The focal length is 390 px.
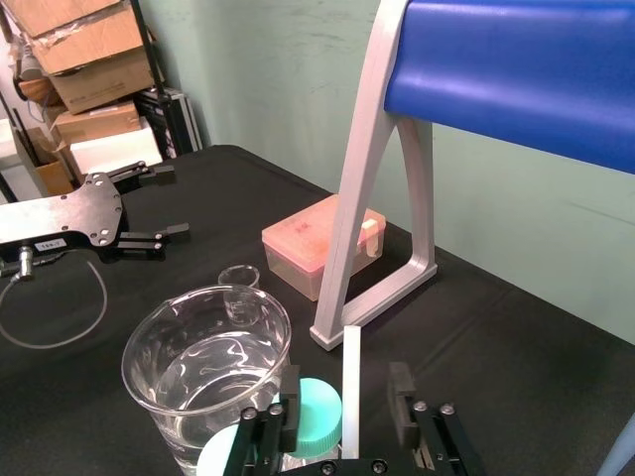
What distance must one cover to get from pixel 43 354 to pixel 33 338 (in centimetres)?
3.2

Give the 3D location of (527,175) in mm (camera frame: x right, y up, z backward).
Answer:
(330, 111, -622)

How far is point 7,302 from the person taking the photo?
17.30 inches

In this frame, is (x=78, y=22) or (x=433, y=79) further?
(x=78, y=22)

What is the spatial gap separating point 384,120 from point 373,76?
30 mm

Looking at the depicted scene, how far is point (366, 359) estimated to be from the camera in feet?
1.14

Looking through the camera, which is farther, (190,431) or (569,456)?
(569,456)

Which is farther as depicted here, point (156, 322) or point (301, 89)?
point (301, 89)

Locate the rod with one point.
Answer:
(350, 387)

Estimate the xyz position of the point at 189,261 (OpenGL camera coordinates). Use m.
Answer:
(-0.163, -0.021, -0.480)

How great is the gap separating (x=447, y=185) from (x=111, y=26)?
4.597ft

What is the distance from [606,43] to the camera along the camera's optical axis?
0.17 meters

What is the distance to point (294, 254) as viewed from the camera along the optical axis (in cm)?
39.4

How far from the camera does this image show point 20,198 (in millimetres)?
1057

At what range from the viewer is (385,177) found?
0.89 metres

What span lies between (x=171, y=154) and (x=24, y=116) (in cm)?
104.1

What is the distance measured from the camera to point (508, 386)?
31.7 centimetres

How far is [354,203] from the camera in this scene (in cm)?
29.3
